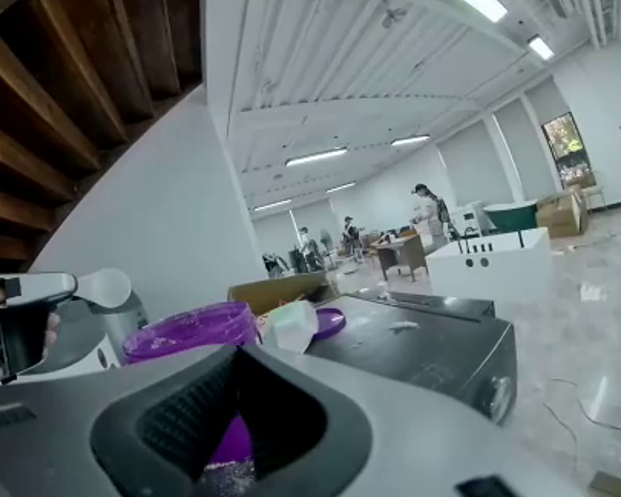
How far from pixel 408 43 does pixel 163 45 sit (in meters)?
2.401

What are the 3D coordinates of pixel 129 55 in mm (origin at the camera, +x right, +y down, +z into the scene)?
(-860, -1009, 712)

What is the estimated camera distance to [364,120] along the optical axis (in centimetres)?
345.2

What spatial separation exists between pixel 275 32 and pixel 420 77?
234.8 centimetres

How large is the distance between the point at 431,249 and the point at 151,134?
4.536 metres

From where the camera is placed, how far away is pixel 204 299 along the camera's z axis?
1.425 m

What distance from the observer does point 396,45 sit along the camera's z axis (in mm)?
1951

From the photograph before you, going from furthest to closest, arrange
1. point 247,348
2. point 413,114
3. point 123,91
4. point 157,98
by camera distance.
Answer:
1. point 413,114
2. point 157,98
3. point 123,91
4. point 247,348

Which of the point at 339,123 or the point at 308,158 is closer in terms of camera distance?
the point at 339,123

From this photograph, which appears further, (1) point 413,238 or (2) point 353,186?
(2) point 353,186

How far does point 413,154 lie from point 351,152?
151.7 cm

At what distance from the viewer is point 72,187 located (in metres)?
0.993

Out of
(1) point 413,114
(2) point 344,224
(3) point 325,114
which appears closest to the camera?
(3) point 325,114

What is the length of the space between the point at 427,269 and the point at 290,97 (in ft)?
11.487

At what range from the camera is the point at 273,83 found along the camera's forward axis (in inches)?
77.96

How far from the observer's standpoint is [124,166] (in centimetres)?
119.1

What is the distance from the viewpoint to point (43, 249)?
2.921ft

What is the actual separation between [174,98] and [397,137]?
4205mm

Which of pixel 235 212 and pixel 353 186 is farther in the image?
pixel 353 186

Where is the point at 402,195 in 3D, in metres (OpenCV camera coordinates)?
(1.843, -1.009, 4.596)

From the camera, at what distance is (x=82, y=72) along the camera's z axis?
0.533 m

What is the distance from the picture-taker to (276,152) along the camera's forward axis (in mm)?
3539

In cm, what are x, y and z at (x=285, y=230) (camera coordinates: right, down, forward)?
(-44.4, -32.4, 428.0)
